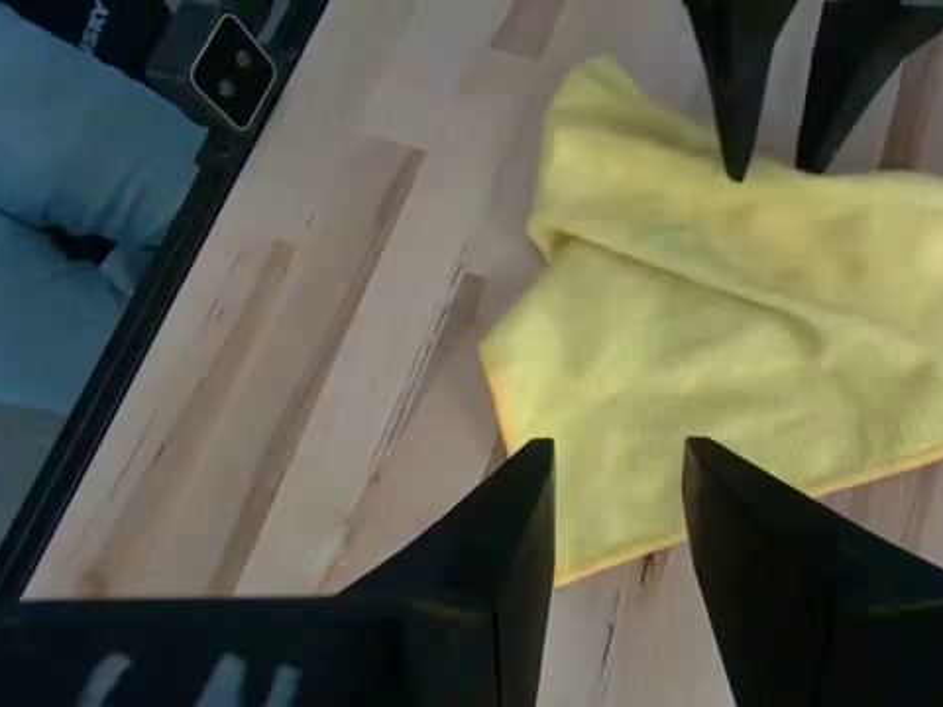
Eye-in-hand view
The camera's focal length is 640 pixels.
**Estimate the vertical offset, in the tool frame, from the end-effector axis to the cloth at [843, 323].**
Down 26 millimeters

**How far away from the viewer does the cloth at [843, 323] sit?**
About 269 millimeters

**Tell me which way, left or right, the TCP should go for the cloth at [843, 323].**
Right

